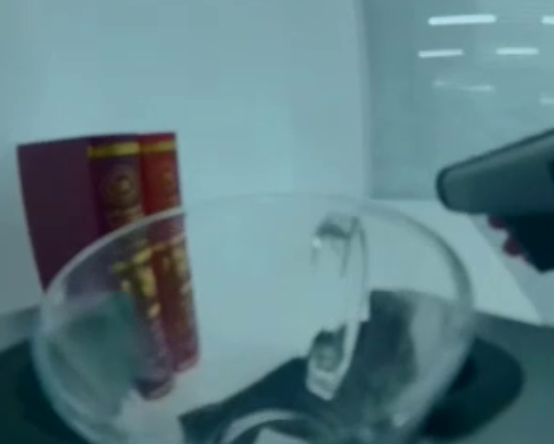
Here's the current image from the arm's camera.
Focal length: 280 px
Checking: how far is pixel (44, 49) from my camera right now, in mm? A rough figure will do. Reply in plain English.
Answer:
I'd estimate 231 millimetres.
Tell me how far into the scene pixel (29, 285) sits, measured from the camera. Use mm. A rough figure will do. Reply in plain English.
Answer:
Around 273 millimetres.
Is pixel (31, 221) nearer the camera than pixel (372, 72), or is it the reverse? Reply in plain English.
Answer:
Pixel (31, 221) sits closer.
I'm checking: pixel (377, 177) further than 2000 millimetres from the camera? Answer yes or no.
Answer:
no
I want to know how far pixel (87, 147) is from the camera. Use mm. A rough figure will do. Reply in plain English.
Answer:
The camera is 176 millimetres from pixel (87, 147).
